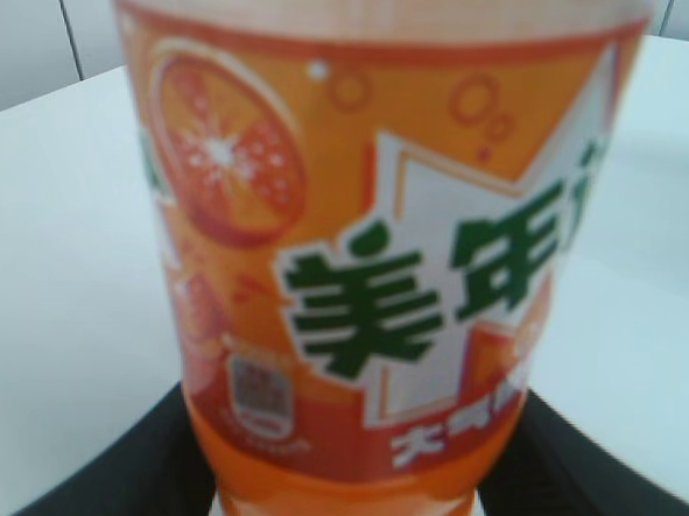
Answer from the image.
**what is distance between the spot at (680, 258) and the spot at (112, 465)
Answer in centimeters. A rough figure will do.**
28 centimeters

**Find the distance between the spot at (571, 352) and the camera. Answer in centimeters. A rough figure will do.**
23 centimeters

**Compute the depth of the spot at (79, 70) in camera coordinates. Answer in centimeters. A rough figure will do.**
54 centimeters

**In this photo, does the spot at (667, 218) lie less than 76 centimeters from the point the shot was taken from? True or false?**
True

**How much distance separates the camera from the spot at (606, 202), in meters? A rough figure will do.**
0.32 meters

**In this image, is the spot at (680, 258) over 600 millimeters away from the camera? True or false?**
False

